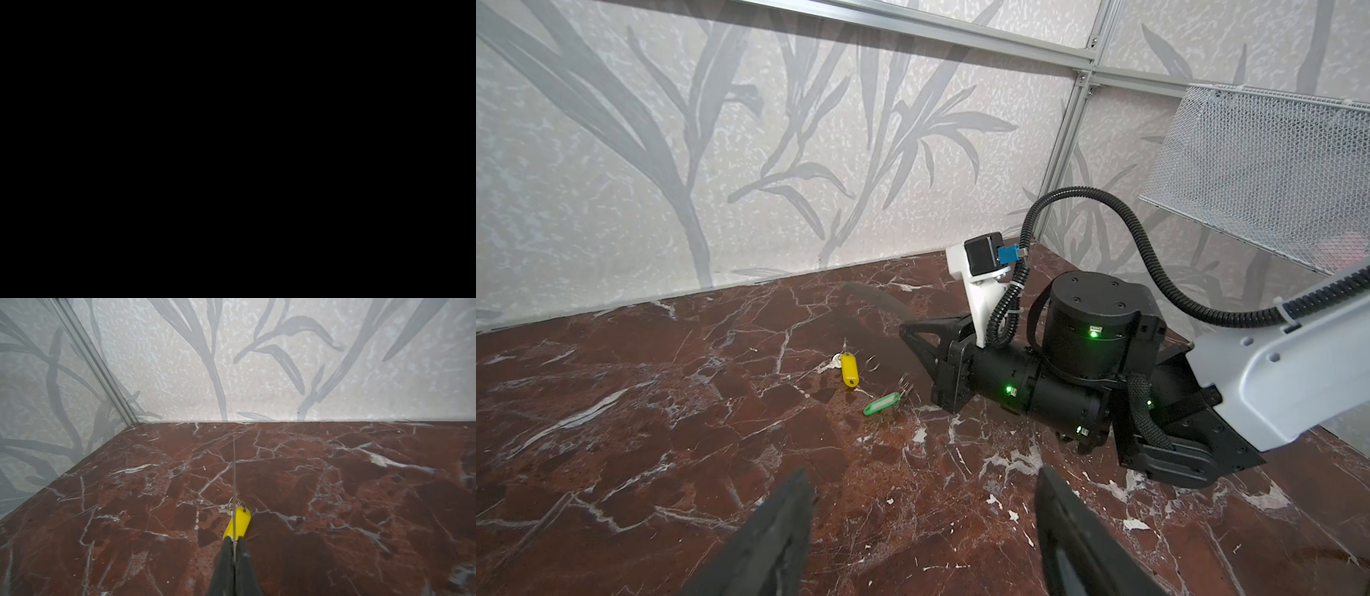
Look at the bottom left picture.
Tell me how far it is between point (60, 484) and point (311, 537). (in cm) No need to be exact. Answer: 55 cm.
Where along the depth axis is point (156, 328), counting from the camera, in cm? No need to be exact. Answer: 41 cm.
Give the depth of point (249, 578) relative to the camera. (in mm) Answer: 64 mm.
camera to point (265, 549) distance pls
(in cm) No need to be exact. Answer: 19 cm.
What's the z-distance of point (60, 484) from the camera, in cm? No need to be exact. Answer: 40 cm.
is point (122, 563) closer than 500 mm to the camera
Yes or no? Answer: Yes.
